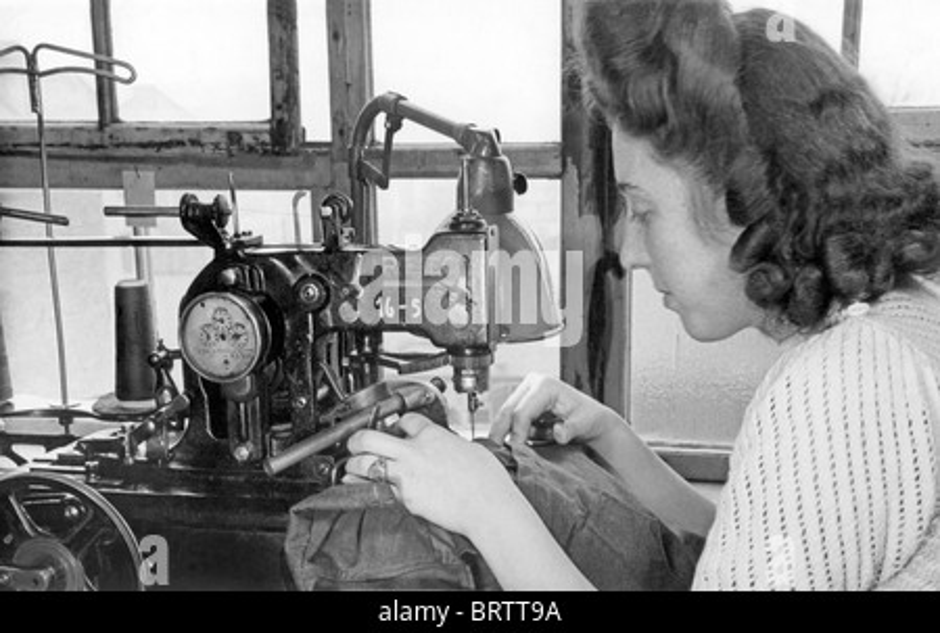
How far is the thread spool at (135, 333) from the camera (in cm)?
145.5
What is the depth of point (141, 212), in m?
1.146
